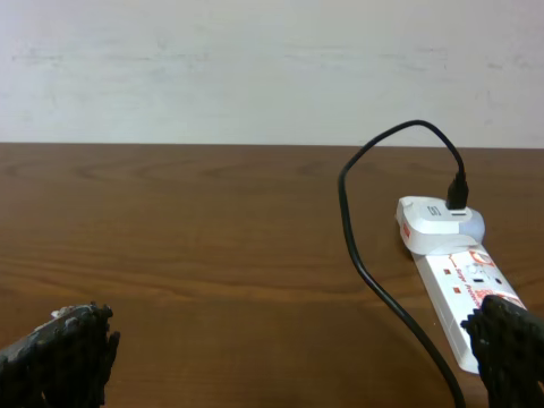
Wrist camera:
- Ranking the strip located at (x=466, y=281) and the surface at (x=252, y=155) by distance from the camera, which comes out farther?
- The surface at (x=252, y=155) lies farther out.
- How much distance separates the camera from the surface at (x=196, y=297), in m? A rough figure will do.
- Maybe 0.33 m.
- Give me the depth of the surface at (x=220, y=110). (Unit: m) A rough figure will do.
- Maybe 0.60 m.
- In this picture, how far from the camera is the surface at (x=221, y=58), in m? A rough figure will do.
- It's 0.56 m away.
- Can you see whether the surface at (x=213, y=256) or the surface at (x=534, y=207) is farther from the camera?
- It's the surface at (x=534, y=207).
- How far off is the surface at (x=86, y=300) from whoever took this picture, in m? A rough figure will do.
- 0.33 m, roughly.
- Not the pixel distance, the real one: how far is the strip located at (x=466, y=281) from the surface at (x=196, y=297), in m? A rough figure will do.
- Roughly 0.23 m.
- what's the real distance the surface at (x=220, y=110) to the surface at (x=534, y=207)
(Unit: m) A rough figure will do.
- That's roughly 0.46 m.
